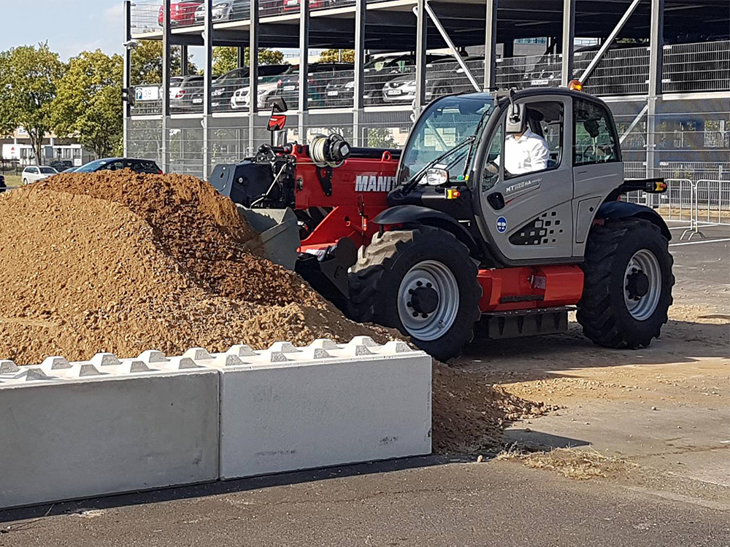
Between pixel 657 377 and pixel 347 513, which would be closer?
pixel 347 513

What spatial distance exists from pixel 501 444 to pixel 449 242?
3343 mm

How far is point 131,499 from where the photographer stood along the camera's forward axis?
6277 millimetres

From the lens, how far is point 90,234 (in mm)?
9258

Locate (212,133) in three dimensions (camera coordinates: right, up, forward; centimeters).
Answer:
(-560, 517, 4181)

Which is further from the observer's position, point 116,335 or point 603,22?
point 603,22

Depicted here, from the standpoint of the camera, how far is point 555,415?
8773mm

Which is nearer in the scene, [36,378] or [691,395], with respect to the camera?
[36,378]

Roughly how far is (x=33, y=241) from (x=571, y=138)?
5607mm

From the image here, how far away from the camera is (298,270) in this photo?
35.3 feet

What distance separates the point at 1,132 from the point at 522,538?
73876mm

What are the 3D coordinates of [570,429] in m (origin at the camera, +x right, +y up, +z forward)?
(1.50, -1.14, 8.30)

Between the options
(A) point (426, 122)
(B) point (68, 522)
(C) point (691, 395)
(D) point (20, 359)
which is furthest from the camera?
(A) point (426, 122)

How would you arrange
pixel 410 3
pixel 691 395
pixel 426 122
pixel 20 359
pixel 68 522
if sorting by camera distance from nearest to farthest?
pixel 68 522 < pixel 20 359 < pixel 691 395 < pixel 426 122 < pixel 410 3

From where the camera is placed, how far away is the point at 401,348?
7.48 metres

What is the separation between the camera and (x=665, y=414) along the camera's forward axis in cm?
895

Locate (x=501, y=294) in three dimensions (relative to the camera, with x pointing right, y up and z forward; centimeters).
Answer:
(138, -21, 1145)

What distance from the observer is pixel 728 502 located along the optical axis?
655cm

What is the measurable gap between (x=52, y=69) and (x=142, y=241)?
68.3 m

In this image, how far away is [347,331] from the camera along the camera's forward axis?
9094 mm

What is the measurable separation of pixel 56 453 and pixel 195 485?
845mm

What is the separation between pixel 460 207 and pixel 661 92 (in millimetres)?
20565

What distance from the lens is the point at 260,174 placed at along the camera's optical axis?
11.0m
